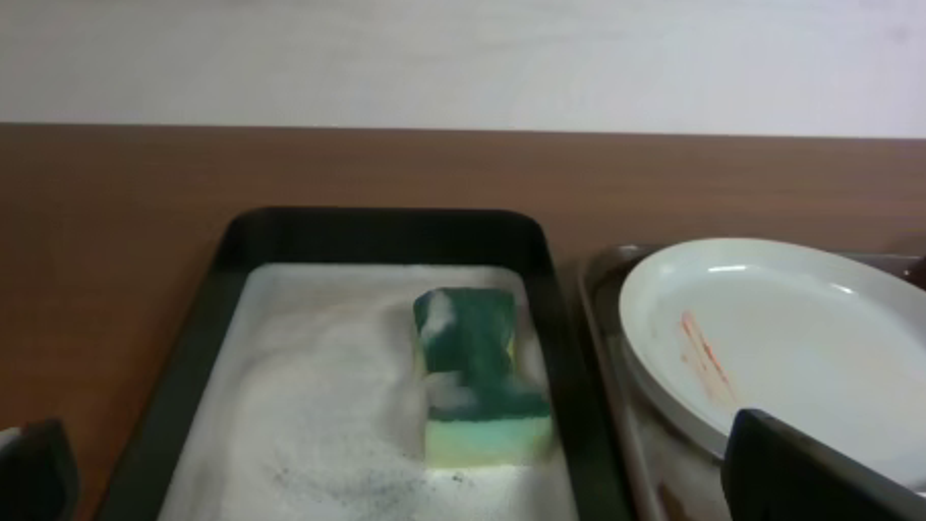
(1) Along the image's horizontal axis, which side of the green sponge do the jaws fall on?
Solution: Left
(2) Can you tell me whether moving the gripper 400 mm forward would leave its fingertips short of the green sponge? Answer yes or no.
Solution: No
